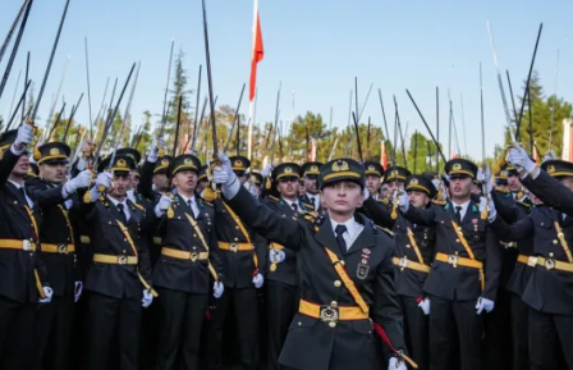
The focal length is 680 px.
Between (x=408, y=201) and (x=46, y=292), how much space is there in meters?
4.16

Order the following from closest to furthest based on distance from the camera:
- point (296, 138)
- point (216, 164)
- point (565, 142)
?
point (216, 164) < point (565, 142) < point (296, 138)

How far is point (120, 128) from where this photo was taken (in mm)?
9647

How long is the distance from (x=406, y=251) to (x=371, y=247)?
4493 millimetres

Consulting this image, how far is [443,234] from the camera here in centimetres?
826

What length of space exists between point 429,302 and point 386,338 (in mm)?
4011

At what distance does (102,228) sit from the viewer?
7.50 meters

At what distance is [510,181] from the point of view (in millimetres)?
9916

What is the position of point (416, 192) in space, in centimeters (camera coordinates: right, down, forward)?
(174, 10, 911)

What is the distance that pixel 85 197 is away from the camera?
6.94 metres

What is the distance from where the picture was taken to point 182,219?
8.12 meters

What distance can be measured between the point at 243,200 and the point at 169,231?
4.06 m

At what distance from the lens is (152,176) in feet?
30.4

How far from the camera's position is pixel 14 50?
15.4ft

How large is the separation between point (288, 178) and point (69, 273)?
332 cm

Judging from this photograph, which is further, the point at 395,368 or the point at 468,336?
the point at 468,336

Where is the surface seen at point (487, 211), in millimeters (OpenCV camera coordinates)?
(2190, 292, 7410)

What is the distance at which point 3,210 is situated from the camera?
21.7 feet

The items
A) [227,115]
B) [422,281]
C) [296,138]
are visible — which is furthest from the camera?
[227,115]

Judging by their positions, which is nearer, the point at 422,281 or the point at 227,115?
the point at 422,281

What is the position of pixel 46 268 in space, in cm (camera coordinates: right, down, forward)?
(-255, 88, 717)

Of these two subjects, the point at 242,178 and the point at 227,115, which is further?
the point at 227,115

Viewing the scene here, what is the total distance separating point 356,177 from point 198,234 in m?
3.97
